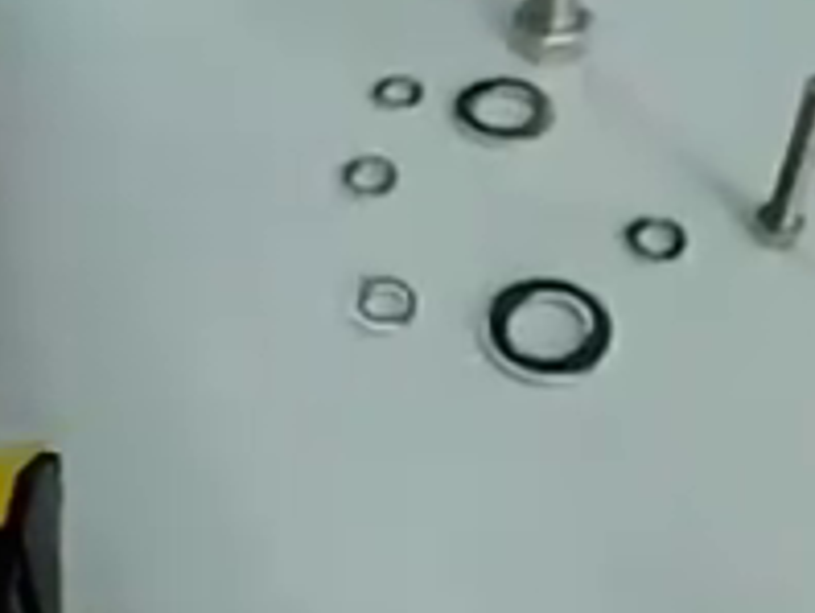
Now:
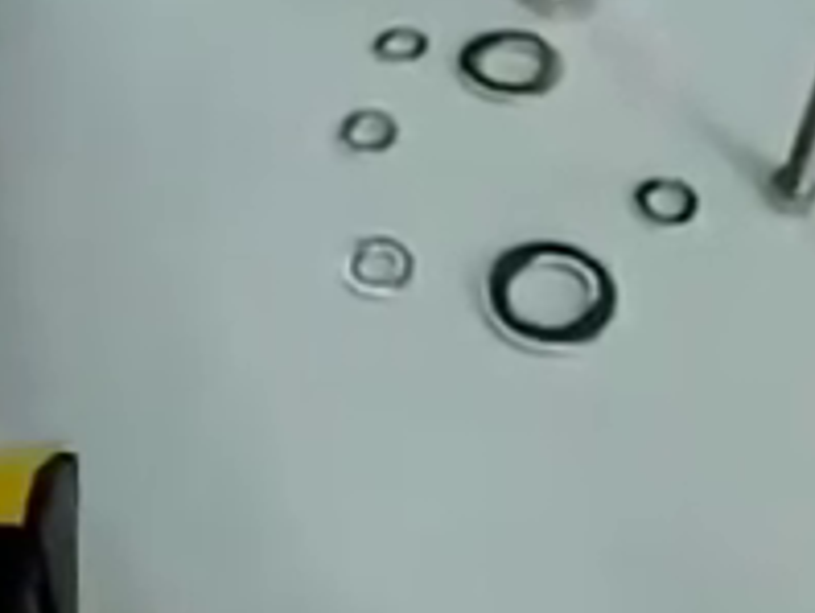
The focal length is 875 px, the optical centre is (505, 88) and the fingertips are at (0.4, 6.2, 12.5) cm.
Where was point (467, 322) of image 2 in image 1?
[467, 357]
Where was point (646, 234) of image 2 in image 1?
[637, 270]
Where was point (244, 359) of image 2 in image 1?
[251, 394]
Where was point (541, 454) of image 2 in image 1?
[541, 480]
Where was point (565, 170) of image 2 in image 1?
[559, 210]
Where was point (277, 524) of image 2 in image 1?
[282, 550]
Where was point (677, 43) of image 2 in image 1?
[663, 86]
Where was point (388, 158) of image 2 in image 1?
[389, 201]
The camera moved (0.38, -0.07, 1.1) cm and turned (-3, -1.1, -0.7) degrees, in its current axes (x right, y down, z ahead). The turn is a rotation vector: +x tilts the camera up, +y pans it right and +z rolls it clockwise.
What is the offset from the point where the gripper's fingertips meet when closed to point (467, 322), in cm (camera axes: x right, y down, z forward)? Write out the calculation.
Same point in image 1: (467, 357)
Lens distortion: too large to triangulate
Estimated depth: about 22.0 cm
Right of the camera = (x - centre x) * depth / focal length = (467 - 505) * 22.0 / 875 = -1.0 cm
Down from the camera = (y - centre y) * depth / focal length = (322 - 88) * 22.0 / 875 = 5.9 cm
From the fingertips = (right, down, depth) - fingertips = (-1.0, 5.9, 22.0) - (0.4, 6.2, 12.5) = (-1.4, -0.3, 9.5) cm
Would the fingertips close on that exact spot? no
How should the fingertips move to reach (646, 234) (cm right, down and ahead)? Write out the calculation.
Same point in image 1: (637, 270)
Lens distortion: too large to triangulate
Estimated depth: about 24.4 cm
Right of the camera = (x - centre x) * depth / focal length = (646 - 505) * 24.4 / 875 = 3.9 cm
Down from the camera = (y - centre y) * depth / focal length = (234 - 88) * 24.4 / 875 = 4.1 cm
From the fingertips = (right, down, depth) - fingertips = (3.9, 4.1, 24.4) - (0.4, 6.2, 12.5) = (3.5, -2.1, 11.9) cm
Would the fingertips close on that exact spot? no
